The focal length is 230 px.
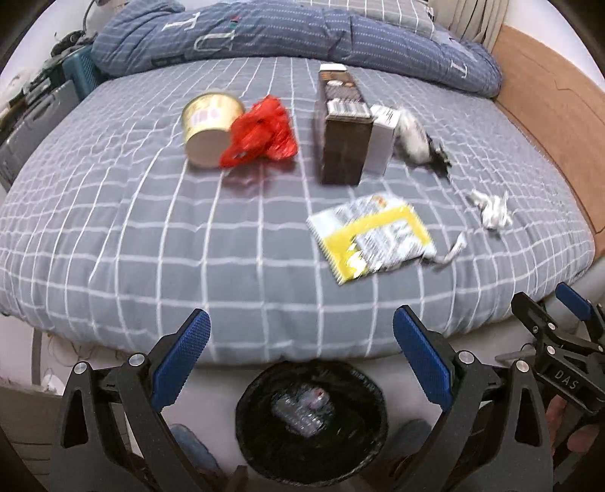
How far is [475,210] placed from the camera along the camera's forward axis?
0.265 m

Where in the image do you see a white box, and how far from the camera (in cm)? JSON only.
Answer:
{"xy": [382, 142], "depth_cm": 23.6}

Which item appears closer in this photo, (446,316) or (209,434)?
(446,316)

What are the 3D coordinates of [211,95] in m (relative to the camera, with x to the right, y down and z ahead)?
(-0.103, -0.178, 0.215)

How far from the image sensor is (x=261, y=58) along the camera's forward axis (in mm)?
591

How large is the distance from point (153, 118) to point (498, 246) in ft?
1.993

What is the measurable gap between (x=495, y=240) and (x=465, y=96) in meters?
0.991

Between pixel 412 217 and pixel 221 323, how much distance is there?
20.4cm

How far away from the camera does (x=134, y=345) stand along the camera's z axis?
0.176 meters

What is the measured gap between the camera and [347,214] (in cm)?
21.0

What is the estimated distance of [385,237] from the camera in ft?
0.646

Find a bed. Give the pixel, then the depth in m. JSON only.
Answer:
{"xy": [159, 235], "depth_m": 0.191}

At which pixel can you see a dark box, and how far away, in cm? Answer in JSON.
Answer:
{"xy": [344, 133], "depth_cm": 19.4}

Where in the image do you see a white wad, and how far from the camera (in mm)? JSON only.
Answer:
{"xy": [410, 134], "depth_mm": 264}

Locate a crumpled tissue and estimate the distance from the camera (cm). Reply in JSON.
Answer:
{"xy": [490, 208], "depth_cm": 24.6}

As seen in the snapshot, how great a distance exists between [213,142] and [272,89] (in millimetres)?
295

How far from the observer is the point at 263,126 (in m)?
0.226

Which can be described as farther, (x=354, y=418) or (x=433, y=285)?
(x=354, y=418)

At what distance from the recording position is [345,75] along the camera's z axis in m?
0.241

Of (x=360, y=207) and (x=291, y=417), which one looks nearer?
(x=360, y=207)

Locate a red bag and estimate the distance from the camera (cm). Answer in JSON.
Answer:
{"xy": [261, 133], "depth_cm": 21.7}

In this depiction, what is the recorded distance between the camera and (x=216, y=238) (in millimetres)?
199

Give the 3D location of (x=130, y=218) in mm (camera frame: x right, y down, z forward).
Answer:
(-175, -31, 192)
